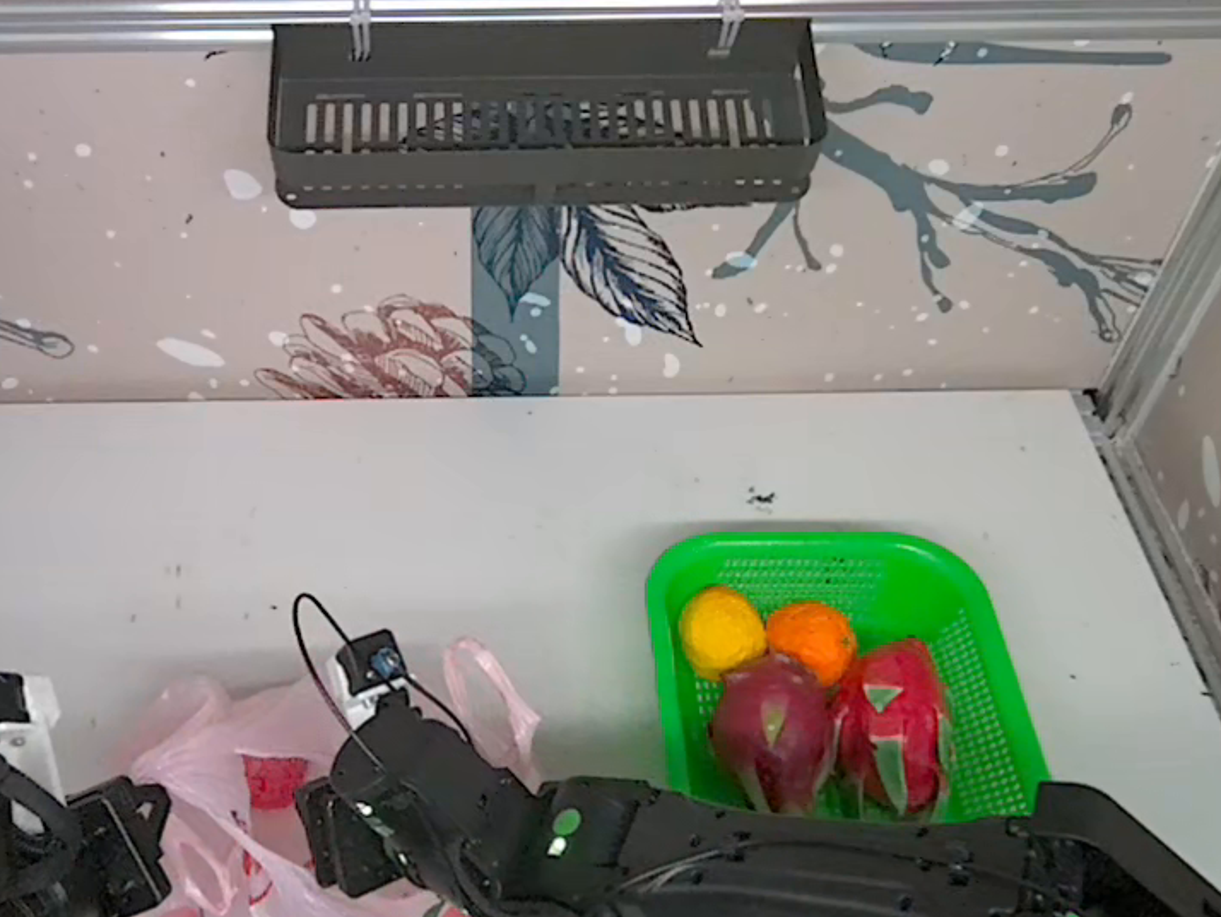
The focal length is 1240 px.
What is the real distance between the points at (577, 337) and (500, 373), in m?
0.09
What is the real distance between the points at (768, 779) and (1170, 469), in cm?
63.4
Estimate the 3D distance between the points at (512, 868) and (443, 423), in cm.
70.3
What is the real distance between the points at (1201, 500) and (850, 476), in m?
0.32
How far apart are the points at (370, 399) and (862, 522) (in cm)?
50.3
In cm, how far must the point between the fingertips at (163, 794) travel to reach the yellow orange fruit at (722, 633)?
46.2
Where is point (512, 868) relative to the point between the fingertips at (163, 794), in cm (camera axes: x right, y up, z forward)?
20.5, -1.2, -11.5
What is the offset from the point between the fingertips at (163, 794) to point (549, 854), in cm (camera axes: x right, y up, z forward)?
22.3, 0.2, -14.0
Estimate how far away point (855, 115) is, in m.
1.06
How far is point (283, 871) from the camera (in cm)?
74.8
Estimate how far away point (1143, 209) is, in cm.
112.8
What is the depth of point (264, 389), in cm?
128.4
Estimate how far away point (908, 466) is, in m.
1.23
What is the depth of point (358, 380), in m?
1.28
